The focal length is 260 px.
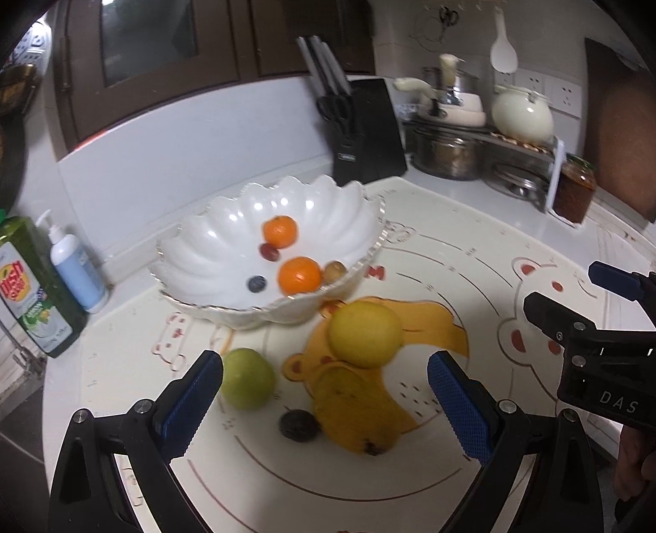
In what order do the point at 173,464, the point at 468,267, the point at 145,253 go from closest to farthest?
the point at 173,464 → the point at 468,267 → the point at 145,253

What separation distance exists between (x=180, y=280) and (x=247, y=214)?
6.16 inches

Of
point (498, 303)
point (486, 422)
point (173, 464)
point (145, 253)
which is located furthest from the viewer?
point (145, 253)

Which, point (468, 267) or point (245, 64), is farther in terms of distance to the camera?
point (245, 64)

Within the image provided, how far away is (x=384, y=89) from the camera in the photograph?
408 millimetres

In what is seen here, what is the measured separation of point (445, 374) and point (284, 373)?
156 millimetres

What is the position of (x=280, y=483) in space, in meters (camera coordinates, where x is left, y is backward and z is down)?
(0.034, -0.133, 0.152)

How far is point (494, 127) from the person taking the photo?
471 millimetres

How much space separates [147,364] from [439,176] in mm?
664

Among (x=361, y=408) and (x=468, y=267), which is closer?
(x=361, y=408)

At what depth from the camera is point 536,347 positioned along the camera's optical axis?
0.620ft

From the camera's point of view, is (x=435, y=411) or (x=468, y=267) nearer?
(x=435, y=411)

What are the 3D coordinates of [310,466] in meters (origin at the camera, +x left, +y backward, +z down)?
(0.012, -0.144, 0.142)

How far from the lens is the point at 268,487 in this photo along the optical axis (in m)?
0.130

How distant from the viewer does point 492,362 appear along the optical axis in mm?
190

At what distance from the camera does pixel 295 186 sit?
1.293 feet

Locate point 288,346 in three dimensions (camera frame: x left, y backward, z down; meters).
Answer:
(0.037, -0.233, 0.075)

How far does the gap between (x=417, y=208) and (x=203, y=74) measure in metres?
0.482

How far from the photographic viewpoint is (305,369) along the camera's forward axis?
0.211 meters

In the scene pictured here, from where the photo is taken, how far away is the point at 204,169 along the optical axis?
0.397 metres

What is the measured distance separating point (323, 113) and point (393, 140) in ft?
0.510

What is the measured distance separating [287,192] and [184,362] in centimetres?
28.7

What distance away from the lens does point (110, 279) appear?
13.30 inches
